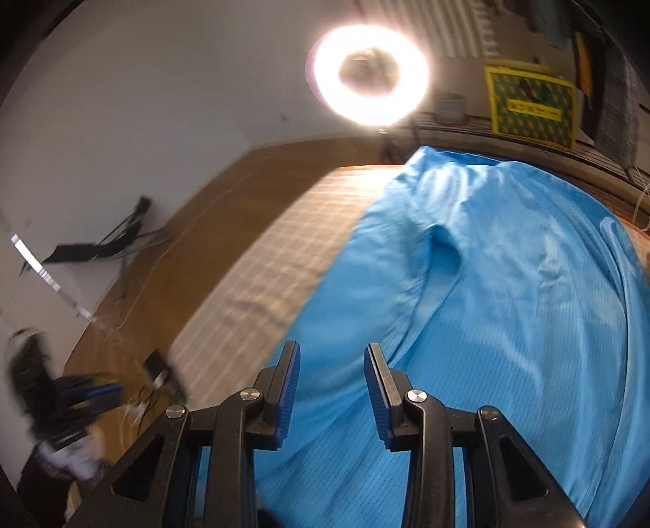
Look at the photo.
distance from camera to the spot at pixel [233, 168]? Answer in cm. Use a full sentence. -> The spot at pixel [233, 168] lies at roughly 213.4 centimetres from the camera.
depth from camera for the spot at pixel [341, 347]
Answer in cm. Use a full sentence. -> The spot at pixel [341, 347] is at a depth of 28.8 centimetres.
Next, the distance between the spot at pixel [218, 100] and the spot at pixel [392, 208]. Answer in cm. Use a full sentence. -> In the real scene, the spot at pixel [218, 100] and the spot at pixel [392, 208] are separated by 250.7 centimetres, point to point.
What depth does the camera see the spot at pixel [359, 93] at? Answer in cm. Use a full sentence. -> The spot at pixel [359, 93] is at a depth of 51.9 centimetres.
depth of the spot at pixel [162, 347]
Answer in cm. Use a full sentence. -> Looking through the camera, the spot at pixel [162, 347] is about 95.4 centimetres away.
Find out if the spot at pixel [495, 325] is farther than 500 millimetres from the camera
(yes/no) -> no
